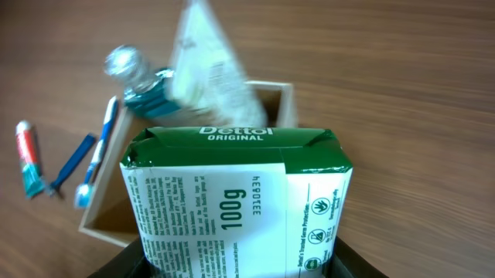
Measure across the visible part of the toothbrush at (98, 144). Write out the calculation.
Actual size ≈ 18.7 cm
Opposite edges: (79, 208), (113, 96)
Size in the image = √((113 − 79)² + (208 − 96)²) = 117 px
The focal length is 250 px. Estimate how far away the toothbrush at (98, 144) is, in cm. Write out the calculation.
Distance from the camera = focal length × actual size ÷ size in the image = 250 × 18.7 ÷ 117 = 40.0 cm
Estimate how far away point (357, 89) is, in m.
0.330
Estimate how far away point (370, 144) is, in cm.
30.4
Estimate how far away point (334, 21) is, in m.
0.372
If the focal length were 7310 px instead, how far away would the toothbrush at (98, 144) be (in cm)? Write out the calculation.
Distance from the camera = focal length × actual size ÷ size in the image = 7310 × 18.7 ÷ 117 = 1168.4 cm
